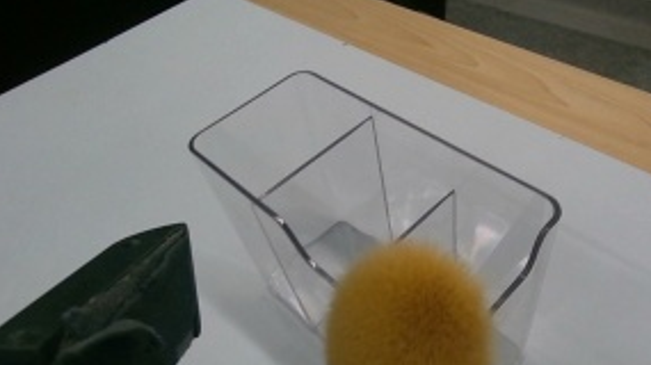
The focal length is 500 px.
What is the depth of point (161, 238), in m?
0.081
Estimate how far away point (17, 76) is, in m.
0.818
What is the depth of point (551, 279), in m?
0.249
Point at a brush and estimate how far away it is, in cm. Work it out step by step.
Position in the image: (410, 322)
Edge pixels: (327, 342), (489, 342)
Apparent size = 489 - 327 = 162 px
Real size: about 2.5 cm
Distance = focal length * real size / apparent size = 500 * 2.5 / 162 = 7.7 cm
